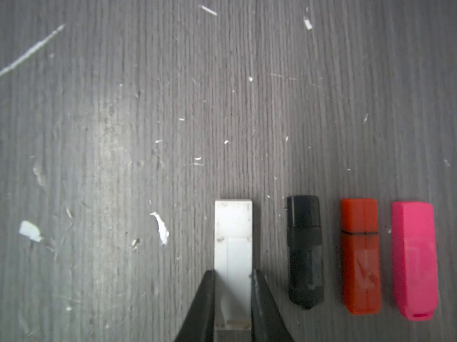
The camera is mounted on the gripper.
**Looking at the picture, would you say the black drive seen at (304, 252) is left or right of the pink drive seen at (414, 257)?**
Left

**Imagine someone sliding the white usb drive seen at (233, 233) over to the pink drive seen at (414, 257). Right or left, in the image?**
Right

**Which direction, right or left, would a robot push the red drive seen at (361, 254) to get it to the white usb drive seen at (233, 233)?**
Left

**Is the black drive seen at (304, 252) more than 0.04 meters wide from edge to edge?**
No

